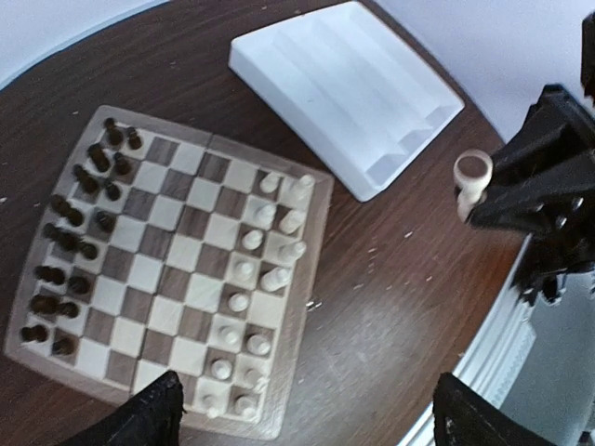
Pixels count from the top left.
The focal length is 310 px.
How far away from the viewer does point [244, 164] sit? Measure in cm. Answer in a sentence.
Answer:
The distance between the camera and point [244, 164] comes out to 31.8 cm.
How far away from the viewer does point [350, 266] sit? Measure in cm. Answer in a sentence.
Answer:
The distance between the camera and point [350, 266] comes out to 35.4 cm.
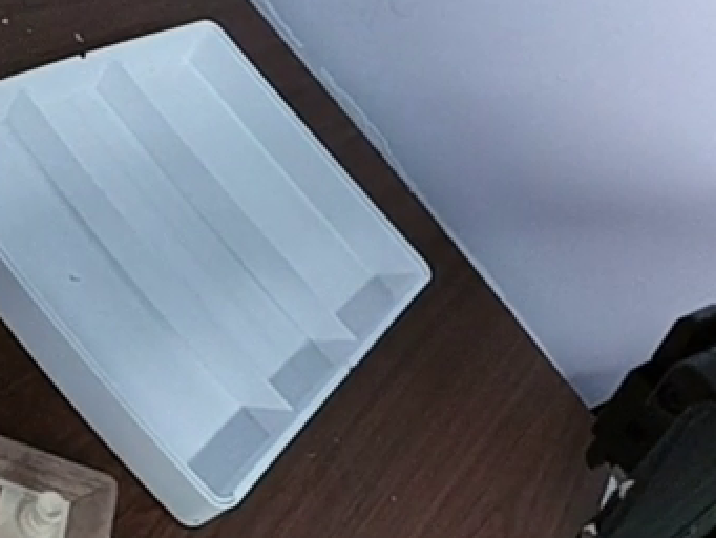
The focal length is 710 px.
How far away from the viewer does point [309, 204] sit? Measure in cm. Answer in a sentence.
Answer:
The distance between the camera and point [309, 204] comes out to 54.8 cm.
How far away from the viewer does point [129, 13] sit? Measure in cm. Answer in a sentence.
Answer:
The distance between the camera and point [129, 13] comes out to 54.0 cm.
